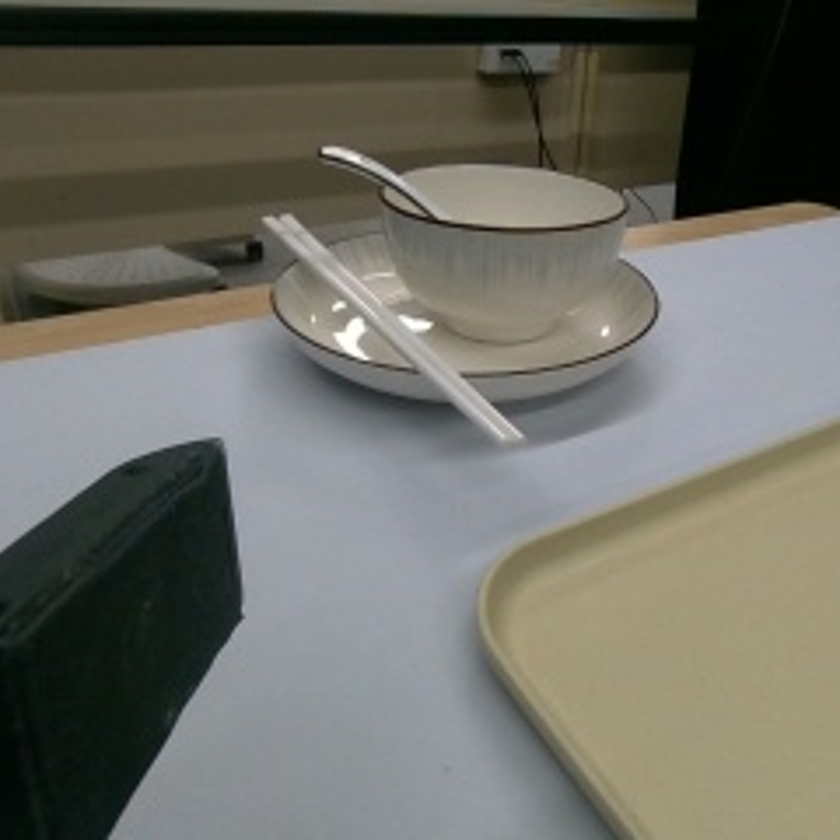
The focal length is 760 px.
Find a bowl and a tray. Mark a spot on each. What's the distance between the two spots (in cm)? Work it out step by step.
Bowl: pixel (505, 264), depth ≈ 31.1 cm
Tray: pixel (757, 687), depth ≈ 20.1 cm
Difference across the image ≈ 15.1 cm
Depth difference = 31.1 − 20.1 = 11.0 cm
Total distance = √(difference across the image² + depth difference²) = √(15.1² + 11.0²) = 18.7 cm
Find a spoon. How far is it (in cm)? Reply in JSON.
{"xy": [337, 155], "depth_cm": 33.8}
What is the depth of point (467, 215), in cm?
38.6
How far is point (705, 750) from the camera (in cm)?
18.4
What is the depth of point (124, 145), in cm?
118.2
